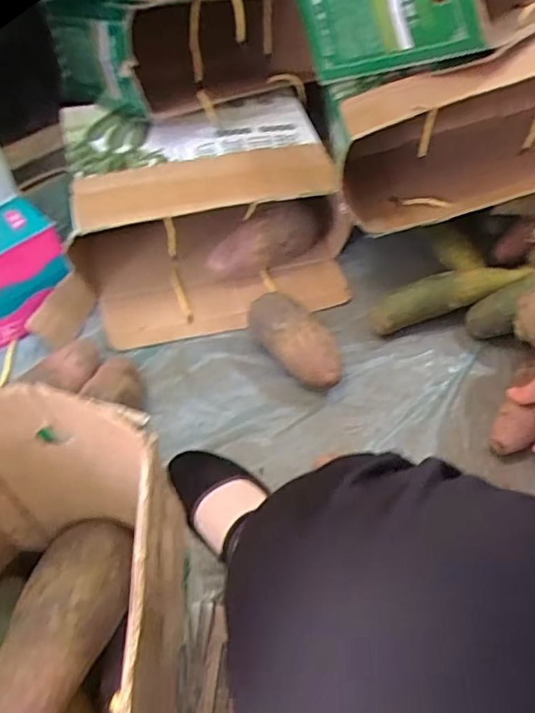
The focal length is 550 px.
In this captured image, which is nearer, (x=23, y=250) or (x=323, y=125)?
(x=23, y=250)

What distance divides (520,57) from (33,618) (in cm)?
70.0

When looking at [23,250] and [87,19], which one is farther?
[87,19]

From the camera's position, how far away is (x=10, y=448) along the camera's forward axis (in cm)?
31.9

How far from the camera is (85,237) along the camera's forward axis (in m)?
0.693

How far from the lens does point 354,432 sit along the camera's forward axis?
0.685 meters

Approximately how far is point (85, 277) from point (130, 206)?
0.403 ft

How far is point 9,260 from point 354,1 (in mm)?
521

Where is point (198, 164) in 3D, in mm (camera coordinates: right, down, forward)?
(-92, -255, 736)

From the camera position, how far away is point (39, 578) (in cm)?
36.0

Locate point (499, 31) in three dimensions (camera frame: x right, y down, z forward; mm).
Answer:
(288, -402, 683)

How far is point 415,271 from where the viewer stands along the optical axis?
0.830 metres

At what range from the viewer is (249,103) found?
32.43 inches

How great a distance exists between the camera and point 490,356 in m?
0.742

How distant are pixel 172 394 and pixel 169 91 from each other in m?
0.576

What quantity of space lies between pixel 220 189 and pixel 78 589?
0.519 meters

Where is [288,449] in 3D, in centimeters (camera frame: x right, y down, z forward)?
(2.5, 11.1, 66.2)

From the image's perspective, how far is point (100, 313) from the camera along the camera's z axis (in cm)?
76.4

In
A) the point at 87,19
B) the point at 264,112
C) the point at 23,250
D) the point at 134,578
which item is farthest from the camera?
the point at 264,112

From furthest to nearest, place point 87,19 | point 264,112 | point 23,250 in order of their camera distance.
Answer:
1. point 264,112
2. point 87,19
3. point 23,250

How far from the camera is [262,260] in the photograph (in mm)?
790

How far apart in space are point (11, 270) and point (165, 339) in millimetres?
207

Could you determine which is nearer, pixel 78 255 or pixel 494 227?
pixel 78 255
